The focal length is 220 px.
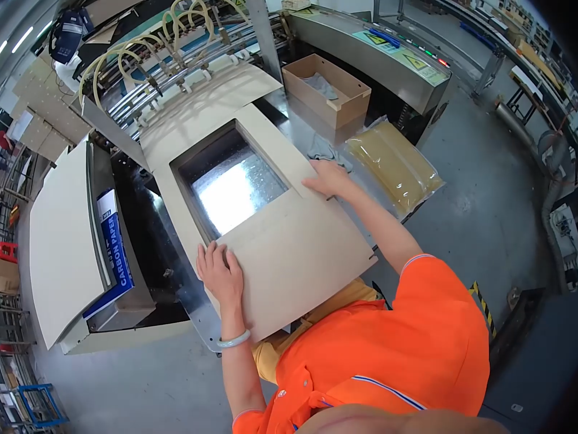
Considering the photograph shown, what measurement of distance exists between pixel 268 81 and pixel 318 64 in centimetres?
21.1

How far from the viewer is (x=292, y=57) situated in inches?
28.81

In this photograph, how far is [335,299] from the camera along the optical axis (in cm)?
52.4

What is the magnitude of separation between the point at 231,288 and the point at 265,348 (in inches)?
9.25

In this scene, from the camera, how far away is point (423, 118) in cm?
57.7

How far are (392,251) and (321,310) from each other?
24.8 centimetres

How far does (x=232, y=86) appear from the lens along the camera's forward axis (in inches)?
24.03

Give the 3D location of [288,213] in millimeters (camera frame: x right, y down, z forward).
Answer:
(-1, -8, 495)

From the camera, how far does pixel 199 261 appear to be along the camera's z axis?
45.6 centimetres

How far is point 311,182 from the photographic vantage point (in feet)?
1.595

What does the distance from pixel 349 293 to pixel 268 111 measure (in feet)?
2.114

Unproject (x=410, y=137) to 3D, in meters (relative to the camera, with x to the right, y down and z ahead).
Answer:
(0.423, -0.271, 0.648)

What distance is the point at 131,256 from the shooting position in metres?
0.440

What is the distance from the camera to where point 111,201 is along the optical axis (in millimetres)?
386

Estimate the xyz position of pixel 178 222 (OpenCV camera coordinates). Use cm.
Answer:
(-27.3, 1.3, 50.5)

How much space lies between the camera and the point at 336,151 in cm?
60.1
